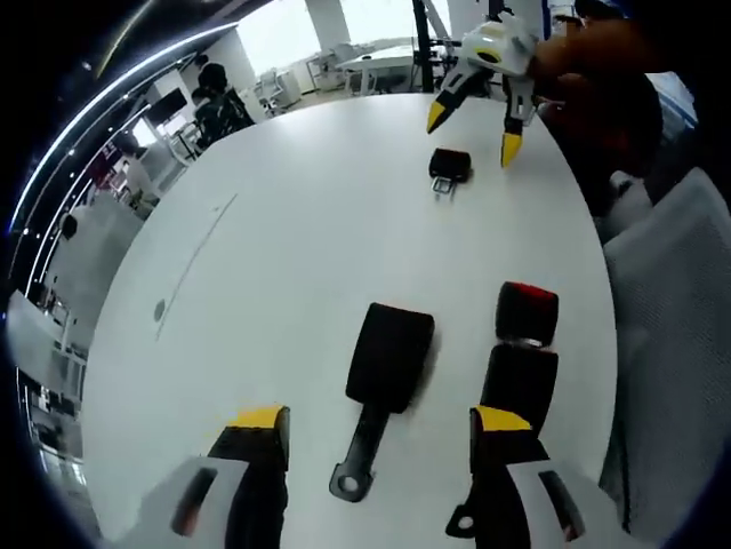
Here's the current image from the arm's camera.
quick check: the surface at x=425, y=485 or the surface at x=417, y=184 closer to cam?
surface at x=425, y=485
How far does the surface at x=345, y=165 lie from the point of view of this shot, in centimetres? Number only.
32.4
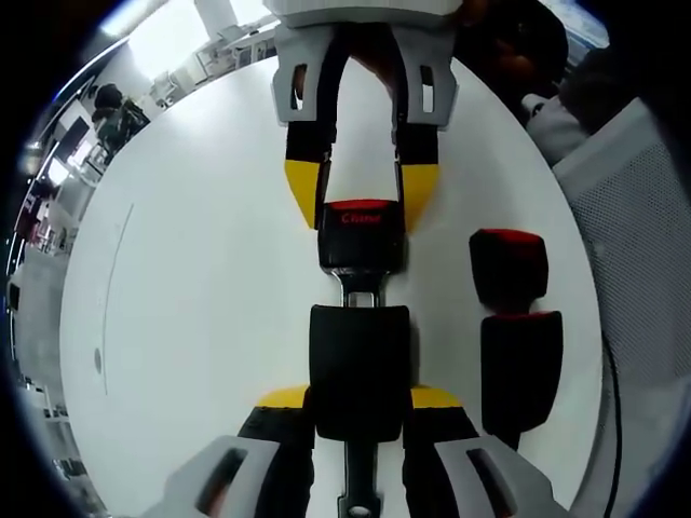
quick check: the surface at x=478, y=367 or the surface at x=261, y=424 closer to cam?
surface at x=261, y=424
How far does the surface at x=338, y=359 lie from the point of view of this shot, in centimetres? Number only.
10.1
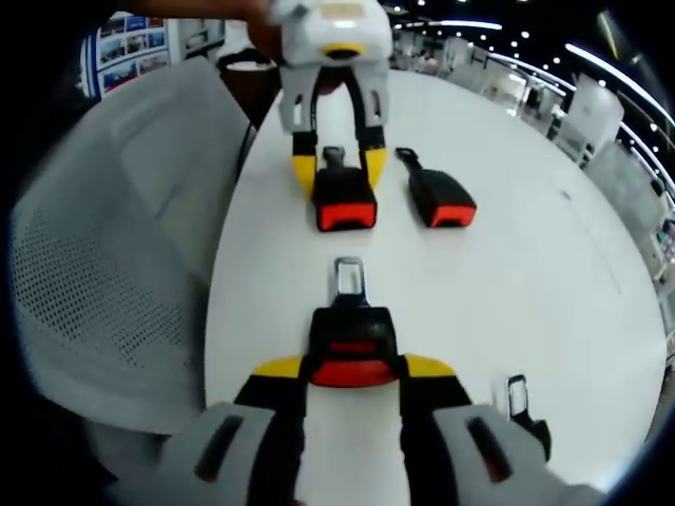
quick check: the surface at x=294, y=310 or the surface at x=303, y=172 closer to cam?
surface at x=294, y=310
How far does the surface at x=277, y=244 lie from the point of view of this shot, in centimetres? Number only.
18.3
